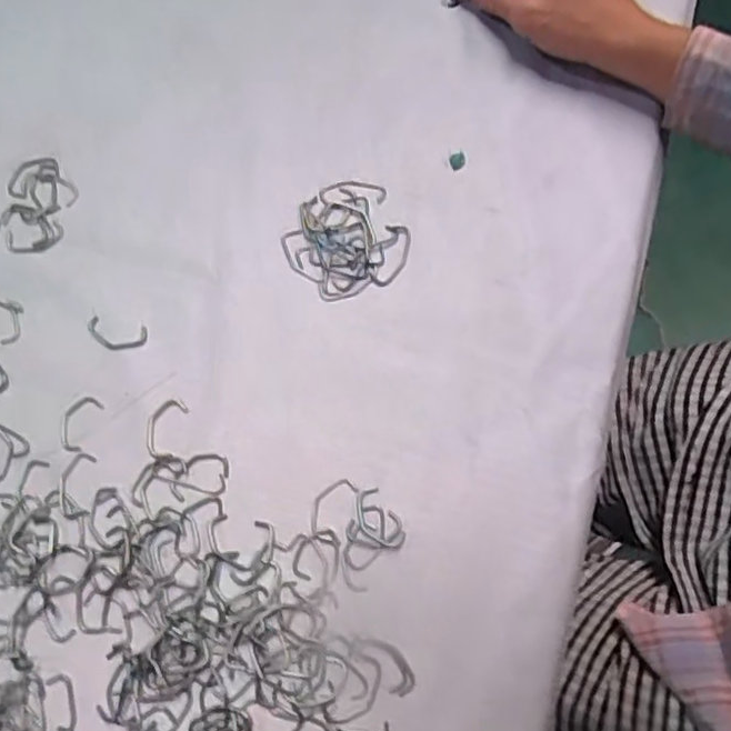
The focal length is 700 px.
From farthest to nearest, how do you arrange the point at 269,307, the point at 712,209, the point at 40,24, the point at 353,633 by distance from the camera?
the point at 712,209, the point at 40,24, the point at 269,307, the point at 353,633

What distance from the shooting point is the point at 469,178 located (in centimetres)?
44.8

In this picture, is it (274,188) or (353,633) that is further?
(274,188)

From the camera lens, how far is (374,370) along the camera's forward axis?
0.416 metres

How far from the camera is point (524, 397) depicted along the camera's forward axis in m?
0.411

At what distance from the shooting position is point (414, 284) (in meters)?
0.430

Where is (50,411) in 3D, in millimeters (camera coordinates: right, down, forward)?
(-184, 27, 408)

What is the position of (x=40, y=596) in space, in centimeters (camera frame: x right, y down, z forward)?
(-17.5, 12.4, 37.6)

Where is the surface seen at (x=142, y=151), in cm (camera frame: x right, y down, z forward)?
(-14.6, -14.0, 46.0)

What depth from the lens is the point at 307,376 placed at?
0.415 metres

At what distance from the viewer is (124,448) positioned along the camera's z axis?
400mm

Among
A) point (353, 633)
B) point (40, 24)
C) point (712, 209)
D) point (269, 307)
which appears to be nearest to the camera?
point (353, 633)

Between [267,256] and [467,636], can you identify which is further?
[267,256]

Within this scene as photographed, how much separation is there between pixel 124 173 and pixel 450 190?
0.699ft

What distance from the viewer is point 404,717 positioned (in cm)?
35.8

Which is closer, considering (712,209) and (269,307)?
(269,307)

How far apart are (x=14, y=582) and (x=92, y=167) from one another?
0.853 ft

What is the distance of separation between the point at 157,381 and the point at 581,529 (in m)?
0.256

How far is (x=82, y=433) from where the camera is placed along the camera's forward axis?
0.404 m

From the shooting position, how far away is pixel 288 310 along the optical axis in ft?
1.405

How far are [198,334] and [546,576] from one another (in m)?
0.241

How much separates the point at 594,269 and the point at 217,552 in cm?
27.9

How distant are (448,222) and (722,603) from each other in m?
0.286
